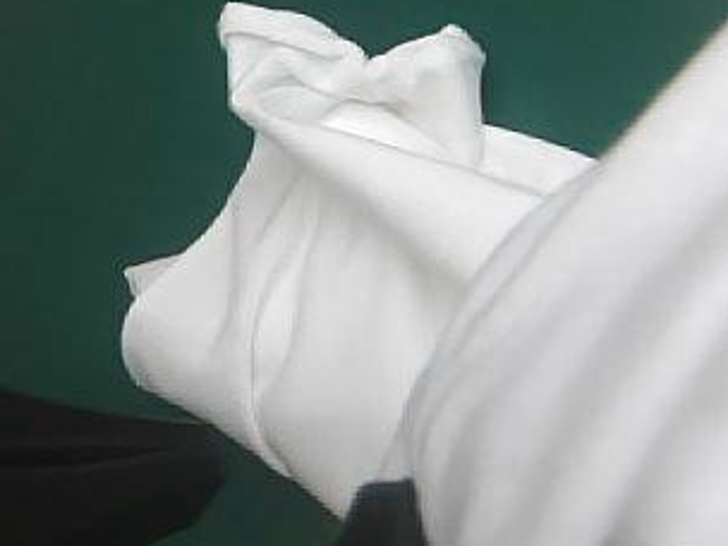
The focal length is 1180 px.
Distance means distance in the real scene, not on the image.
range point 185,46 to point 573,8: 197 mm
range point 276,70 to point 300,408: 116 mm
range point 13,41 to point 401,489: 554 mm
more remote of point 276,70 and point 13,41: point 13,41
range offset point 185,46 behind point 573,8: 120 mm
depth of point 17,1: 630 mm
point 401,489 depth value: 116 mm
